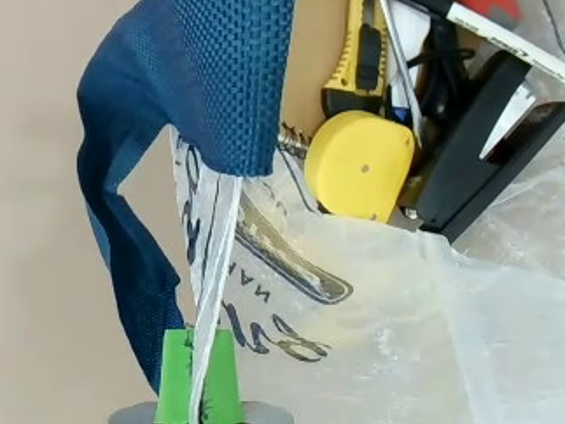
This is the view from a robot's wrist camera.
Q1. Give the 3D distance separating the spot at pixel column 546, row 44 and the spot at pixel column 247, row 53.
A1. Looks like 290 millimeters.

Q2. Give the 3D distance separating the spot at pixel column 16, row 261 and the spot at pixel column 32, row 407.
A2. Looks like 102 millimeters.

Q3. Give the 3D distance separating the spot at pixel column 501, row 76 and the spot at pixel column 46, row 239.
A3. Looks like 283 millimeters.

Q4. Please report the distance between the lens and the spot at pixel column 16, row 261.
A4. I'd estimate 372 millimeters.

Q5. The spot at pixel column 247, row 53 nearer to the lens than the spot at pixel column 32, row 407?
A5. yes

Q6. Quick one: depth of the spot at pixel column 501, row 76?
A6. Depth: 324 millimeters.

